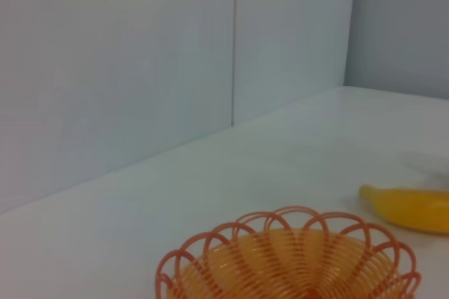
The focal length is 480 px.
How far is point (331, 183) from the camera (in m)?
0.528
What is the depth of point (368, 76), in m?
0.948
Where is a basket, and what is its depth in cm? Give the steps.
Pixel: (278, 293)
Opposite edges: (156, 286), (417, 286)
Span in the image = 417 - 156 = 261 px
Physical span ≈ 18.7 cm
Depth = focal length × physical span / span in the image = 480 × 18.7 / 261 = 34.4 cm
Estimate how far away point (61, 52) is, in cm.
46.7
